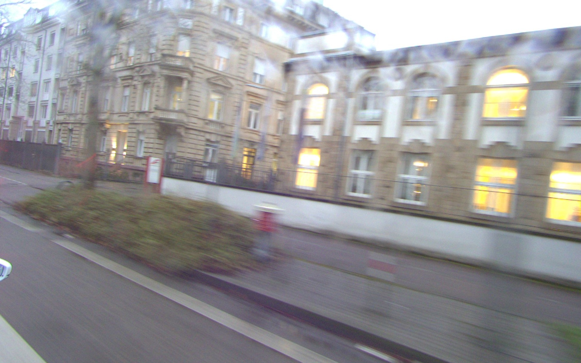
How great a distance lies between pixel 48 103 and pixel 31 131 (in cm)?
548

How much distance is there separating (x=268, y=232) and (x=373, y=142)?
34.4ft

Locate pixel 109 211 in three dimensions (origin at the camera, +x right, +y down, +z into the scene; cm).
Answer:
(-416, 49, 682)

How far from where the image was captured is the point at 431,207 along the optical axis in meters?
13.0

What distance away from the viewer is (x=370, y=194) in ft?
49.7

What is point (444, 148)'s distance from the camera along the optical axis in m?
12.9

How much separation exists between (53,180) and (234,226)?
16.5m

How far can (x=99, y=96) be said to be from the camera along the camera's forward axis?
8.74 metres

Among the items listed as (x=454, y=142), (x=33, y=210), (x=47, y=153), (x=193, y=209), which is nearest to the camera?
(x=193, y=209)

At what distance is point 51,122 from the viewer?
110ft

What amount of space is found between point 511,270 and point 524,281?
4.10 metres

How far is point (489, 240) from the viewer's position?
6.86m

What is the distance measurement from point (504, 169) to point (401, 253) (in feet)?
29.8

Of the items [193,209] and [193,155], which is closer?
[193,209]

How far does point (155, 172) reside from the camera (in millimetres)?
14902

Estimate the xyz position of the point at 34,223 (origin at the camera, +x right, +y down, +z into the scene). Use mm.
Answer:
(-6117, 770, 7098)

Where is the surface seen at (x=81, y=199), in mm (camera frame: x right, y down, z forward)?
(-5480, 247, 7768)

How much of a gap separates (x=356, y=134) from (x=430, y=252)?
864 cm

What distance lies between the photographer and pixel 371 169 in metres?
14.9

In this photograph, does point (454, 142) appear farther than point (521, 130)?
Yes

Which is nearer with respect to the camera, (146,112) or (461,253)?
(461,253)

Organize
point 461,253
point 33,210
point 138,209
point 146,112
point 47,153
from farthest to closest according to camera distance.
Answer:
1. point 146,112
2. point 47,153
3. point 33,210
4. point 461,253
5. point 138,209

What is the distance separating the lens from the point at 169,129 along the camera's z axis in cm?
2325
